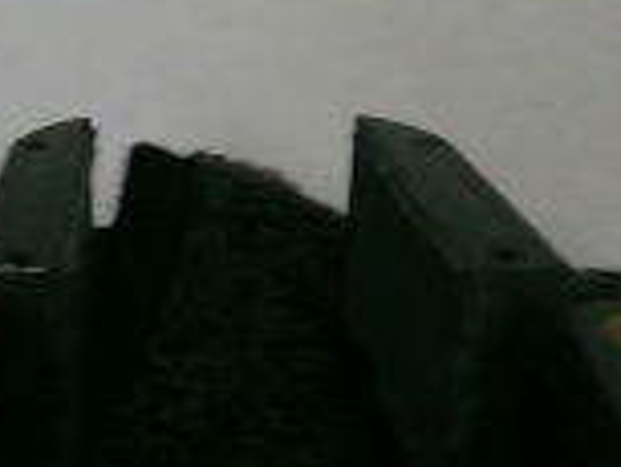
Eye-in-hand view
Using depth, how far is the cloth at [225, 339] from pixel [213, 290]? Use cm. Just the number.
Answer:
0.8
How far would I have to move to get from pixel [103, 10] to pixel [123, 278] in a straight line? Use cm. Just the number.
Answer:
6.6
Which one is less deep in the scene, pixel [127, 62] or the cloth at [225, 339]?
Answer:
cloth at [225, 339]
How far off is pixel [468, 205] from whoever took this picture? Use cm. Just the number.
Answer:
8.5
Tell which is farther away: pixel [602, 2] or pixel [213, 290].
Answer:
pixel [602, 2]
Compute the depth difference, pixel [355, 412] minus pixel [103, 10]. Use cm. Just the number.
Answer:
-5.5
